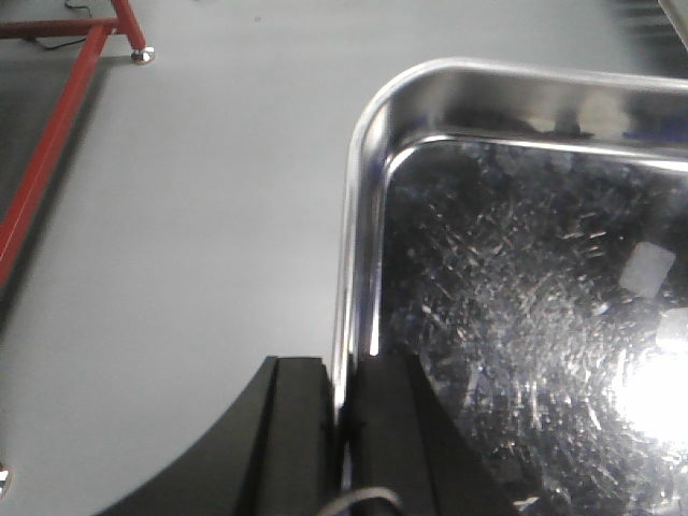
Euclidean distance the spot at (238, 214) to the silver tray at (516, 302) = 1.33 m.
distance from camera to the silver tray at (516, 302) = 0.18 m.
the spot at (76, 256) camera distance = 1.43 m.
